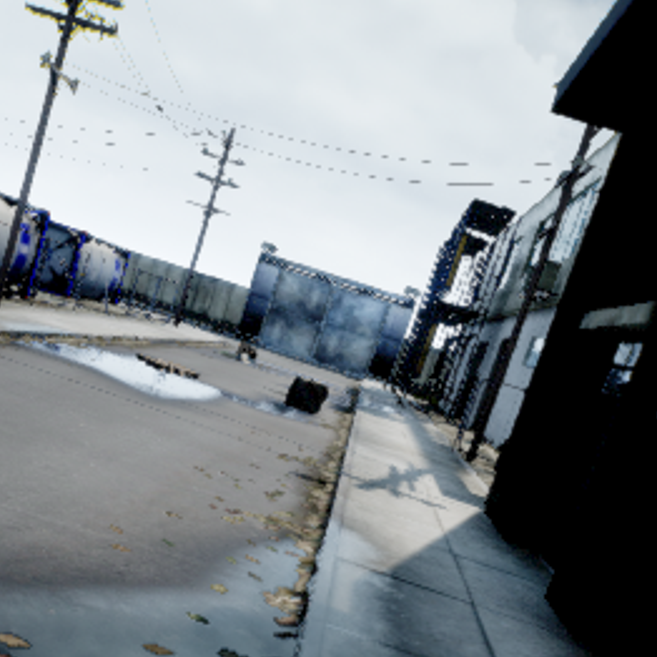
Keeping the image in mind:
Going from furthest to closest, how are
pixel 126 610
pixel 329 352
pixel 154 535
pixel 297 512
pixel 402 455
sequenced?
pixel 329 352 > pixel 402 455 > pixel 297 512 > pixel 154 535 > pixel 126 610

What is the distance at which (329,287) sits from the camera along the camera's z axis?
5829cm

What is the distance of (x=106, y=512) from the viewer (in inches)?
278

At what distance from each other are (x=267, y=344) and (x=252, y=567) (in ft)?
170

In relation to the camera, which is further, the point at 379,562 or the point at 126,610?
the point at 379,562

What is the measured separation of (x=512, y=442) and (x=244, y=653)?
8.62 m

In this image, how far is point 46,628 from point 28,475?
3.25 m

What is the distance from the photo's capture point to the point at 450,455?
20.7m

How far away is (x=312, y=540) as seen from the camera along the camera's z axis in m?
8.37

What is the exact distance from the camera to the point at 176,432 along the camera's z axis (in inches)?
485

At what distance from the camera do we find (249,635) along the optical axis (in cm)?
535

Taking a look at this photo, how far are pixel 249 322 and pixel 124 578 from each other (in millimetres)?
52963

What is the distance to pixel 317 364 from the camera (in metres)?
56.1

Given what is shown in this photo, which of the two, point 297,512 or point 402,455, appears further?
point 402,455

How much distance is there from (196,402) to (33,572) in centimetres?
1141

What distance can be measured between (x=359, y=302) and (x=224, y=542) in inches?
2008

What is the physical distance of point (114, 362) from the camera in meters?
18.9

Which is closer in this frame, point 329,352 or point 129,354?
point 129,354

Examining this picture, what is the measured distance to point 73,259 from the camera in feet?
117

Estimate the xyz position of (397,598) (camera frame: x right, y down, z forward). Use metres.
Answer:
(0.59, 2.34, 6.71)

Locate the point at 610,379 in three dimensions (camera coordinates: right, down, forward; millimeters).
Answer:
(3674, 745, 10855)

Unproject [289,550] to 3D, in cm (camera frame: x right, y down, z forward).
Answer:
(-39, 225, 781)

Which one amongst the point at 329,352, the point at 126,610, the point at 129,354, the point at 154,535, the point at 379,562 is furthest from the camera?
the point at 329,352
